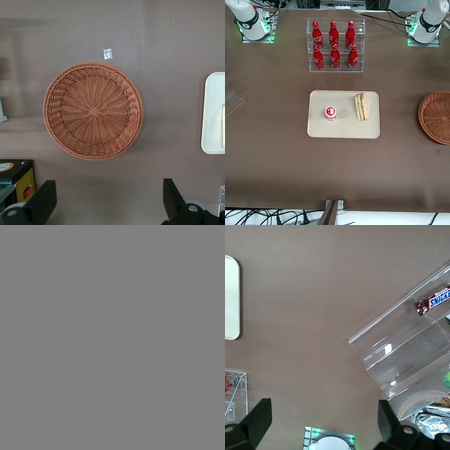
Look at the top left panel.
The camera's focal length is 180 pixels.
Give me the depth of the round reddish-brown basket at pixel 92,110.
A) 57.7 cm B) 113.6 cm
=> A
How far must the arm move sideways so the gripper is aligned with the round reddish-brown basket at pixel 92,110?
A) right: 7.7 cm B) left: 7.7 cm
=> B
